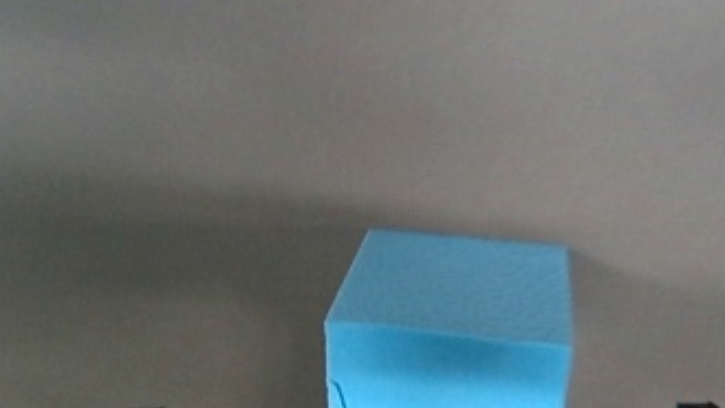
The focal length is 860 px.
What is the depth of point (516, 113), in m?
0.25
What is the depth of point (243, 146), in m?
0.26
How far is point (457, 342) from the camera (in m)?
0.20
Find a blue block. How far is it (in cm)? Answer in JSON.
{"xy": [448, 331], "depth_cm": 19.6}
